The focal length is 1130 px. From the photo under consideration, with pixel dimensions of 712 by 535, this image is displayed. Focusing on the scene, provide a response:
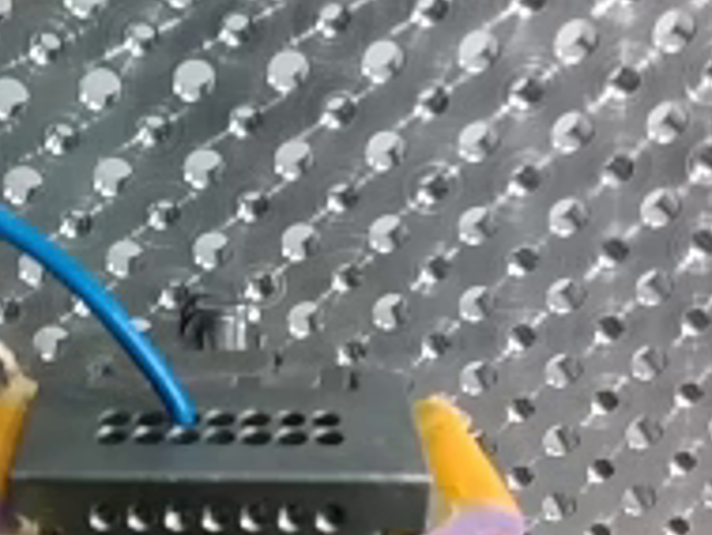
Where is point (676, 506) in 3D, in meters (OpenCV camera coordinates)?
(0.079, 0.060, 0.299)

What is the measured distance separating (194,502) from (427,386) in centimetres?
16.7

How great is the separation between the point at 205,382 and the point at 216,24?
124mm

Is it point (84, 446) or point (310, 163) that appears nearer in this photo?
point (84, 446)

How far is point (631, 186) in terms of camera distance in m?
0.259

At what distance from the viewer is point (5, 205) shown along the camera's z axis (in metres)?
0.241

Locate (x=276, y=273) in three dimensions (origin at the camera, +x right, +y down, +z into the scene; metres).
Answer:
(-0.018, 0.001, 0.257)

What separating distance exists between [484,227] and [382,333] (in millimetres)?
34

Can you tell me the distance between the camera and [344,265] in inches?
10.18

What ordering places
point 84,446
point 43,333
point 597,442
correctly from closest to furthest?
point 84,446
point 43,333
point 597,442

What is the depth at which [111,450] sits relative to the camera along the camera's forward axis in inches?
4.43

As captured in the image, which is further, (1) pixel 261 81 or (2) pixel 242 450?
(1) pixel 261 81

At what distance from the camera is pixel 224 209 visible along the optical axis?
0.249 metres

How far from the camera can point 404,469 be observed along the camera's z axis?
0.114 meters

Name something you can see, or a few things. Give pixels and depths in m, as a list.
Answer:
- grey connector (216, 461): 0.112 m

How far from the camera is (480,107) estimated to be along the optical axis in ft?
0.809

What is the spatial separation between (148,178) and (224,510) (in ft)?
0.464

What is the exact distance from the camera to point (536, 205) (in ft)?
0.846
